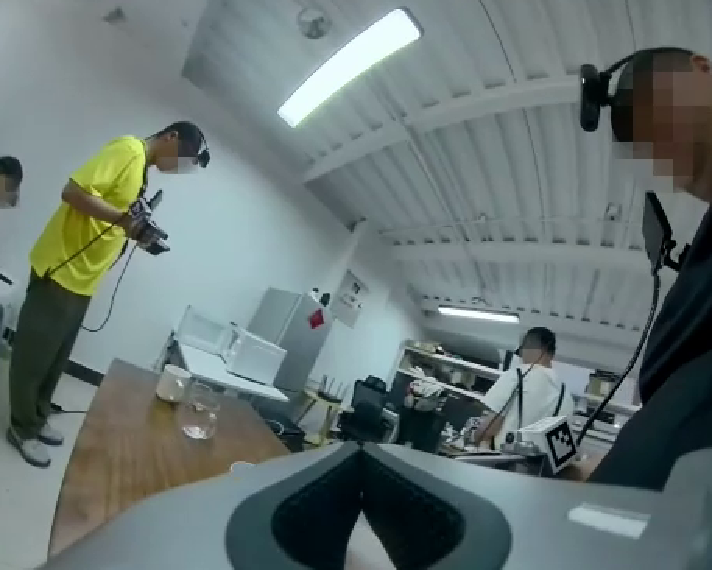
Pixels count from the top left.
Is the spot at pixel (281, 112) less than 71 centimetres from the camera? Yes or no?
No
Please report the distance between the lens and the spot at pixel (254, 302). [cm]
217.9 centimetres
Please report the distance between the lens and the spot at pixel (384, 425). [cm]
258.5 centimetres
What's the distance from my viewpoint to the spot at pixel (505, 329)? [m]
3.416 metres
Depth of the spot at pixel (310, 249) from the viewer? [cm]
265.0 centimetres
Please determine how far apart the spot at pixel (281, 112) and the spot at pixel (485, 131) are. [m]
1.468 metres
